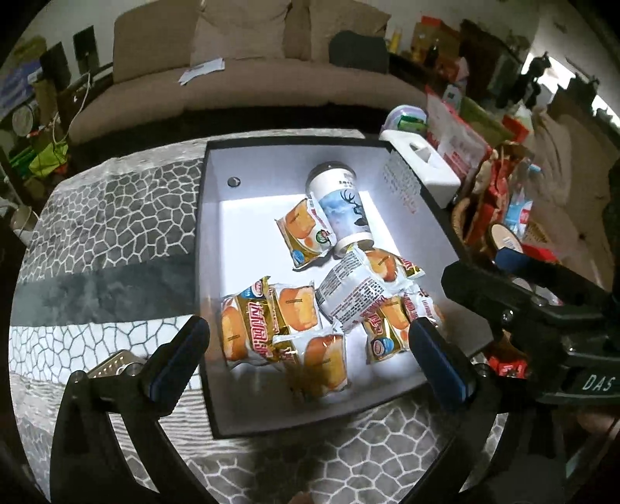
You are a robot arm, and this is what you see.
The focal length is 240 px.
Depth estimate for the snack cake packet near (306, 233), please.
12.0 in
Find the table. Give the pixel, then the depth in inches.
(112, 233), 12.1 in
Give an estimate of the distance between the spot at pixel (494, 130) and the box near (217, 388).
24.3 in
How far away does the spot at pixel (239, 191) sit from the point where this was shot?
14.4 in
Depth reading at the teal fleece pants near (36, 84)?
Not in the image
